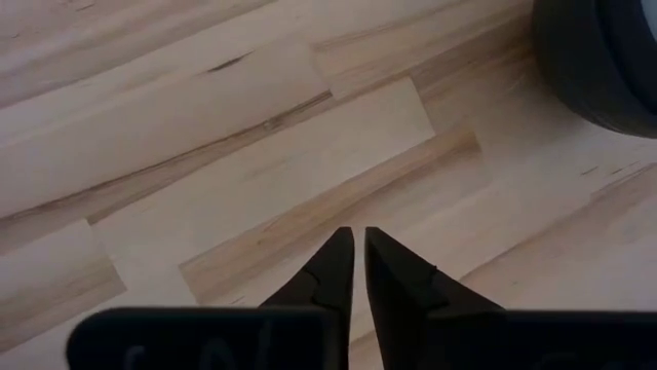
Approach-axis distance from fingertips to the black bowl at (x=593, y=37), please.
0.066 metres
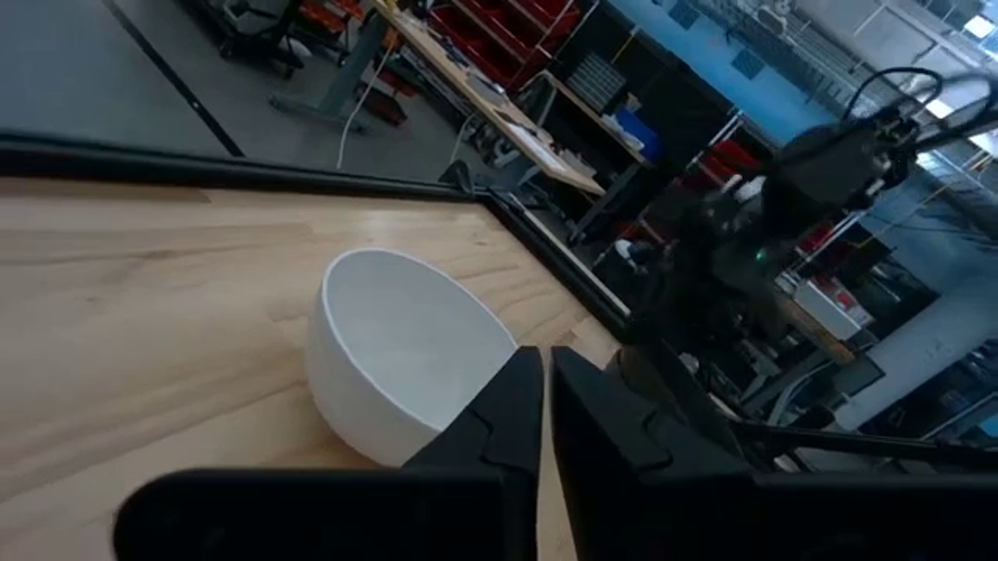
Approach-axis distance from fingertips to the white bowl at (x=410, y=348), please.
0.217 metres
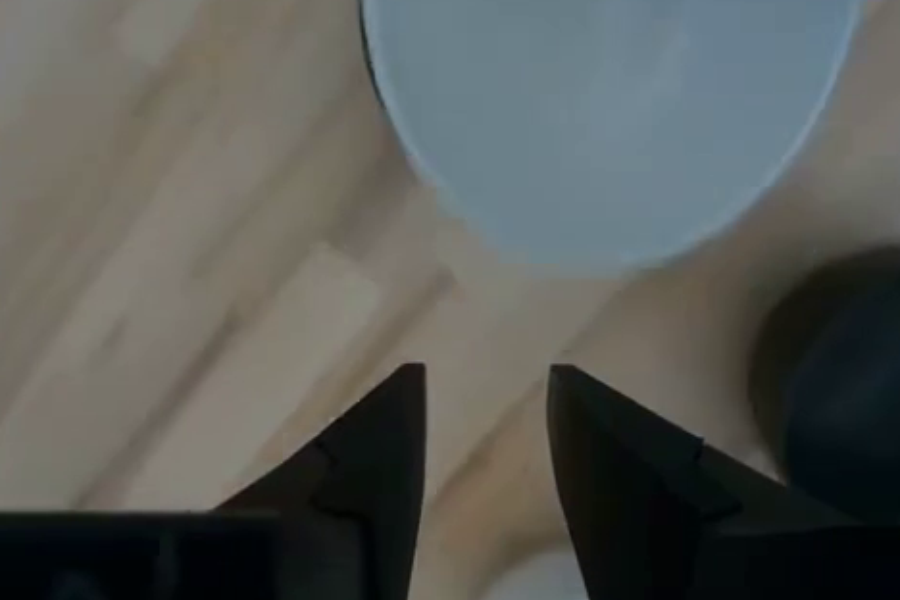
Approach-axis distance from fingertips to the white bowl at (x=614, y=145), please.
0.093 metres
